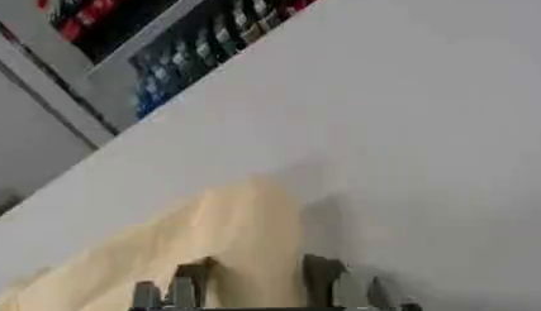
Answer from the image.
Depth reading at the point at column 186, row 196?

35.4 centimetres

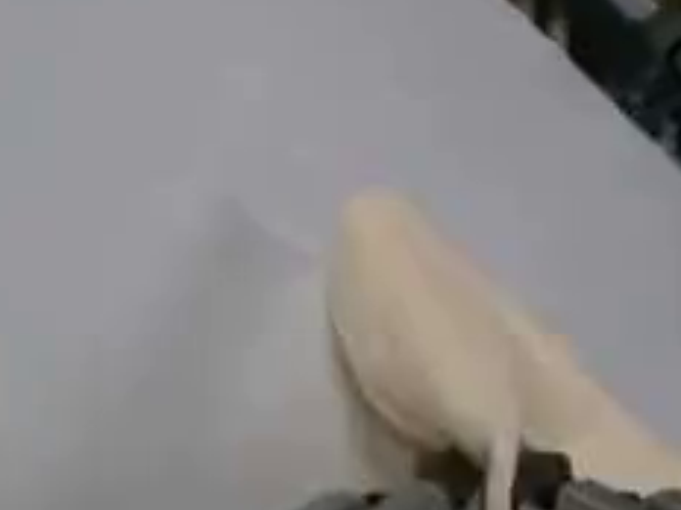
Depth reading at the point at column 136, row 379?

21.3 centimetres

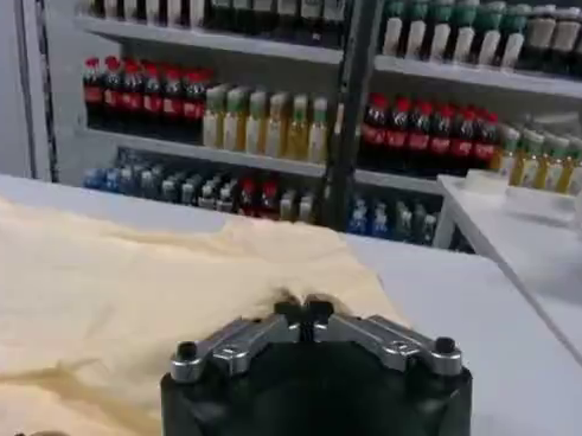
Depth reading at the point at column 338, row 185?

123.9 centimetres

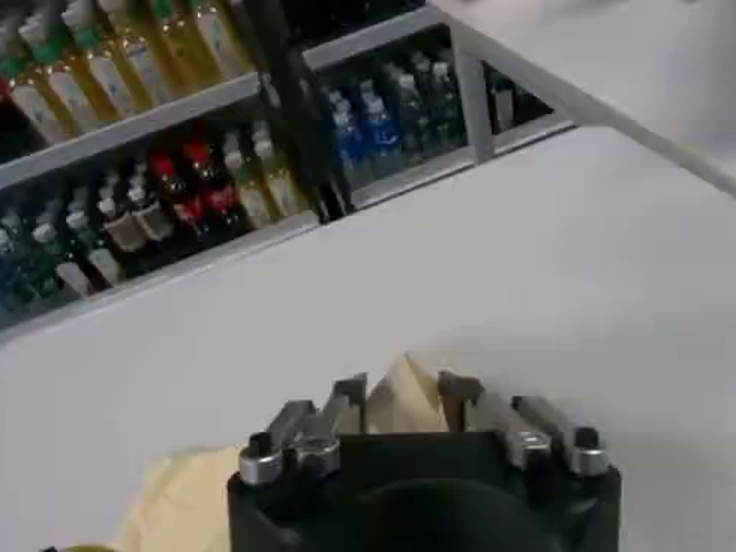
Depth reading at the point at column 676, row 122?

35.9 centimetres

